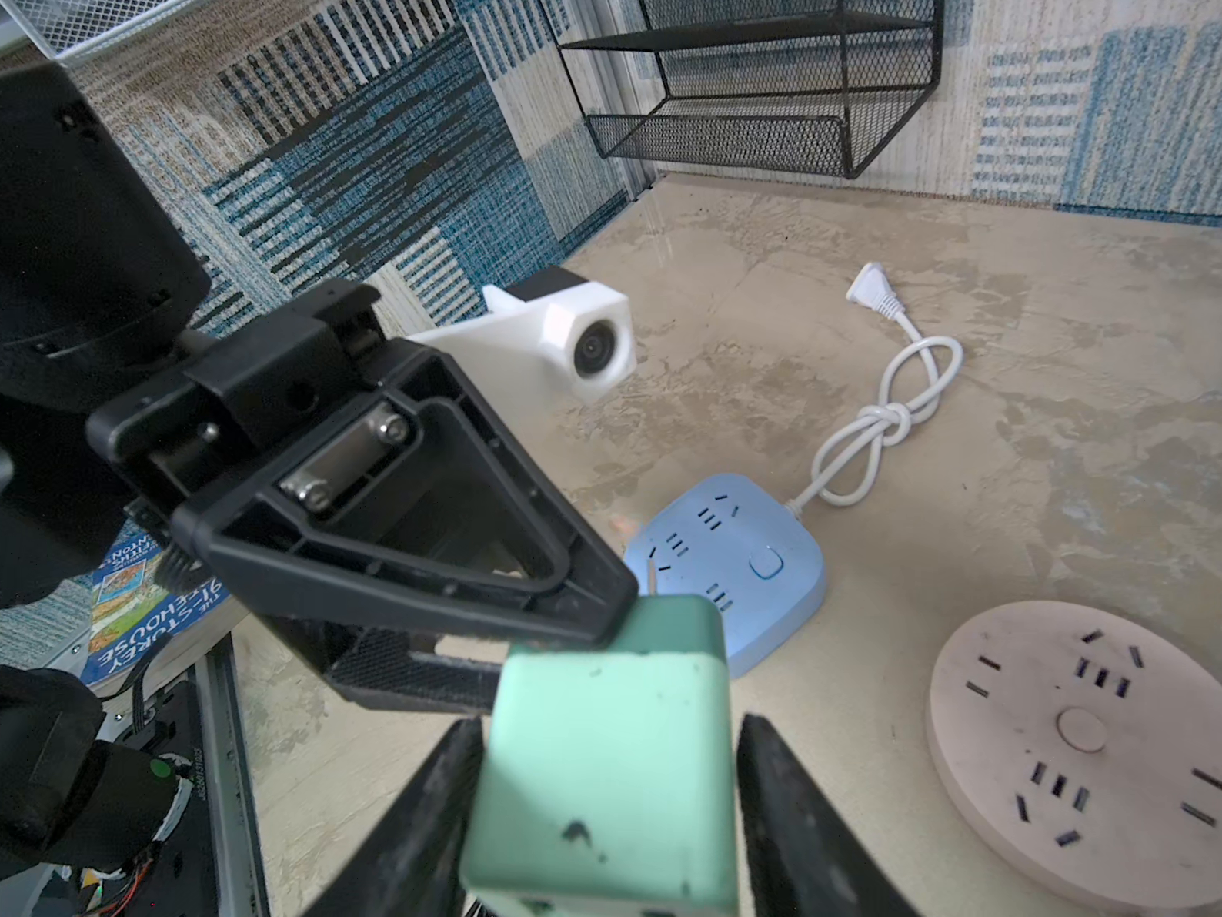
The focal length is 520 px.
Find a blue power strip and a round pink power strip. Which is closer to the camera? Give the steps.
Blue power strip: at (736, 560), depth ≈ 29.3 cm
Round pink power strip: at (1102, 751), depth ≈ 19.3 cm
Compare the depths: 19.3 < 29.3
Closer to the camera: round pink power strip
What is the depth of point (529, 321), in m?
0.177
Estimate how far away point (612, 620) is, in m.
0.096
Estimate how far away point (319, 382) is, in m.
0.125
